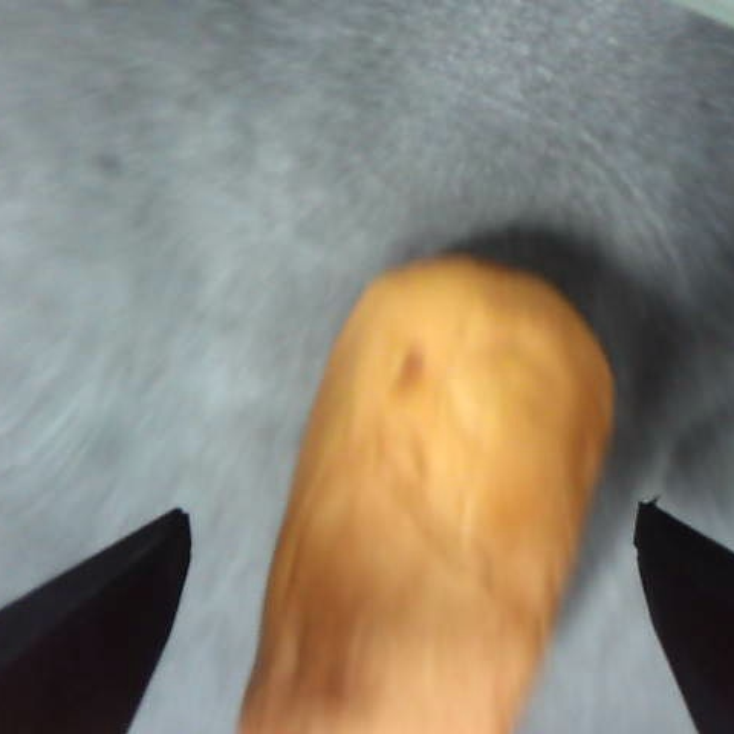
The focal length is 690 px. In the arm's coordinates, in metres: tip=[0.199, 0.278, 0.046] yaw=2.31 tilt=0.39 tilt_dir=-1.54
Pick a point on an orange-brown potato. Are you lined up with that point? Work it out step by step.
Orange-brown potato: pixel (456, 439)
Where the gripper would land: (415, 530)
Gap right in the image ≈ 0.012 m
Gap up in the image ≈ 0.023 m
Image right, in the arm's axes = (cos(yaw), sin(yaw)) = (cos(2.31), sin(2.31)) = (-0.674, 0.739)
Image up, in the arm's axes = (-sin(yaw), cos(yaw)) = (-0.739, -0.674)
Move = gap right × image right + gap up × image up = 0.012 × (-0.674, 0.739) + 0.023 × (-0.739, -0.674) = (-0.025, -0.007) m
Goal = tip + move = (0.199, 0.278) + (-0.025, -0.007) = (0.174, 0.271) m
Length of the move = √((-0.025)² + (-0.007)²) = 0.026 m
Lined up (within 0.02 m)? 0.026 ≥ 0.02, so no
